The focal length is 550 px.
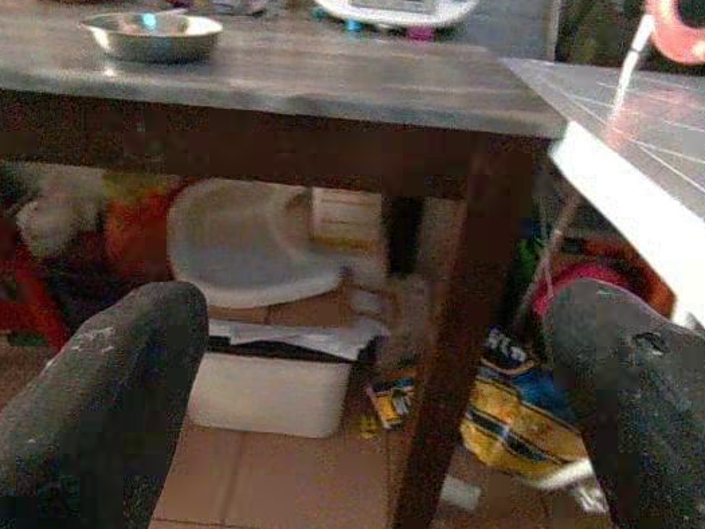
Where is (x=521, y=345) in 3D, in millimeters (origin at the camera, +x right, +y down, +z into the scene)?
(310, 149, 1003)

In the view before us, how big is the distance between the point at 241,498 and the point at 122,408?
0.886 m

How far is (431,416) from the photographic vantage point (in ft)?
2.232

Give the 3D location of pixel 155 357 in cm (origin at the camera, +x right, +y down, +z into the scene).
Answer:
(-2.7, 1.3, 7.5)

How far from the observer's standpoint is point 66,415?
0.196 feet

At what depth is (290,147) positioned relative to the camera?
490mm

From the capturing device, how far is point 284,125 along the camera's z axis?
476 mm

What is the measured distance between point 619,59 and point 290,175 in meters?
0.605

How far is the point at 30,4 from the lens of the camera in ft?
2.391

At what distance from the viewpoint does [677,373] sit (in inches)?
2.66

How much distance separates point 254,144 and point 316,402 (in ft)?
1.784

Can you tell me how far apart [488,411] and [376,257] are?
0.347 metres

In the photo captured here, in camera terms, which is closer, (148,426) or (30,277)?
(148,426)

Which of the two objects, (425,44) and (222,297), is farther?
(222,297)

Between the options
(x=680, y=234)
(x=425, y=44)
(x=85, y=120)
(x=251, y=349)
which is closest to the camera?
(x=680, y=234)

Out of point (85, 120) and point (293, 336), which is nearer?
point (85, 120)

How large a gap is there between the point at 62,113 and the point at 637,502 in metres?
0.522

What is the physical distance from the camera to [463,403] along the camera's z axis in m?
0.666

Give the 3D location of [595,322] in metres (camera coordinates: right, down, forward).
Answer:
(0.038, 0.009, 0.085)

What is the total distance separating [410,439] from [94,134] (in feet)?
1.701

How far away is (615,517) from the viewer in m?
0.078

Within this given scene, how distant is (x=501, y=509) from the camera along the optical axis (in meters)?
0.905

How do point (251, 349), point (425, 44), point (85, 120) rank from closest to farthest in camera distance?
point (85, 120)
point (425, 44)
point (251, 349)
